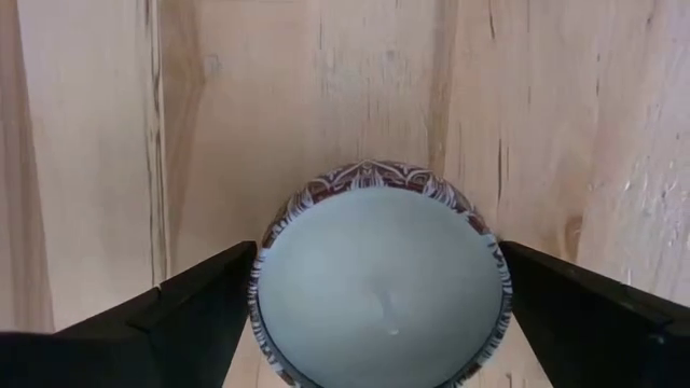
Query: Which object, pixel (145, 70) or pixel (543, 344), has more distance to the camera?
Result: Pixel (145, 70) is further away.
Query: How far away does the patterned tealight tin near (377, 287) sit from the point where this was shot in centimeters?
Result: Maybe 8.9 centimeters.
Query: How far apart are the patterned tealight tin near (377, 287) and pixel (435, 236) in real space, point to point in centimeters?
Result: The distance is about 1.9 centimeters.
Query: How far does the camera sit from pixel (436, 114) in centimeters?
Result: Somewhere near 10.6 centimeters.
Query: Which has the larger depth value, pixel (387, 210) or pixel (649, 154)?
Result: Pixel (649, 154), by depth.
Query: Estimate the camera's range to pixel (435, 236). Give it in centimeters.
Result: Roughly 8.5 centimeters from the viewpoint.
